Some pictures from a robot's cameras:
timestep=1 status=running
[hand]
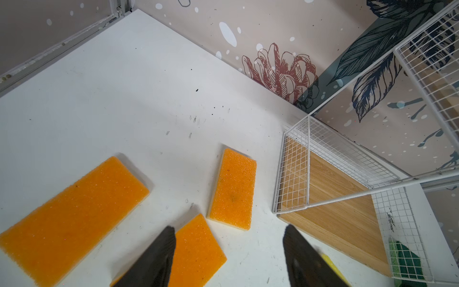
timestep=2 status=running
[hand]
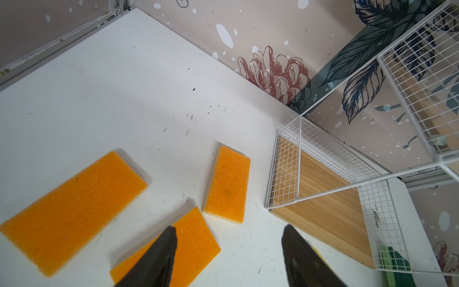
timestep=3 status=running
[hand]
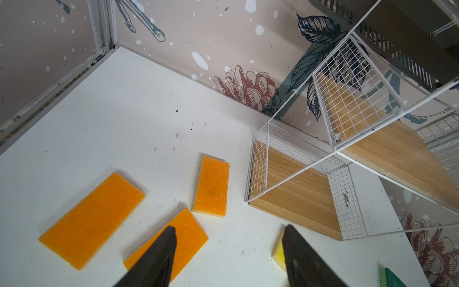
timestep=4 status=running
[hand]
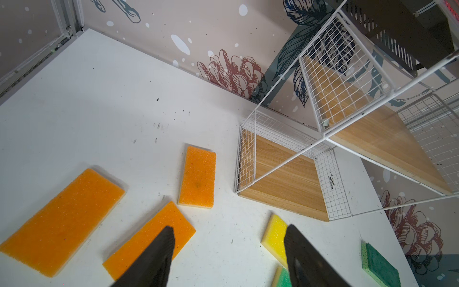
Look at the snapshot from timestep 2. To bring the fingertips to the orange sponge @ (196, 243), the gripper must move 4.3 cm to the left, 13.5 cm down and 8.1 cm forward.
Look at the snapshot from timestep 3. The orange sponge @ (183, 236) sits 28.3 cm from the camera.
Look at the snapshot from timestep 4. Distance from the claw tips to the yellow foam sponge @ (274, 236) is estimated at 31.1 cm.
